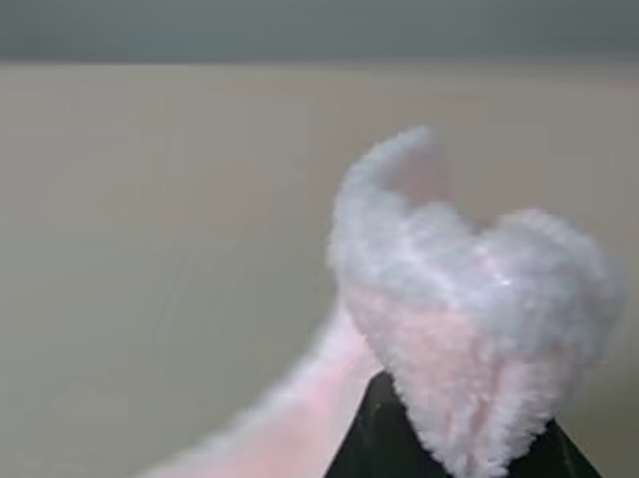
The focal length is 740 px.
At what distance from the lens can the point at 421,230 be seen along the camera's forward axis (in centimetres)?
7.6

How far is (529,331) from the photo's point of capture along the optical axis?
6.6cm

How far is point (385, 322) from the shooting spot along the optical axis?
0.241ft

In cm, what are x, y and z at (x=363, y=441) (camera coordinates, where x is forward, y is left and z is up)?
(6.8, -0.4, -1.9)

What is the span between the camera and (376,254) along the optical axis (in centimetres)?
7.6

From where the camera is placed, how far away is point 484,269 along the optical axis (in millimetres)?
70

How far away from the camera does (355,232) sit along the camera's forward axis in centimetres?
8.0

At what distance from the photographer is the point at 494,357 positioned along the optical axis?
6.6cm

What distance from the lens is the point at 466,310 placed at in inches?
2.67

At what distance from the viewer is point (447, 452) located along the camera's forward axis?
6.5 centimetres
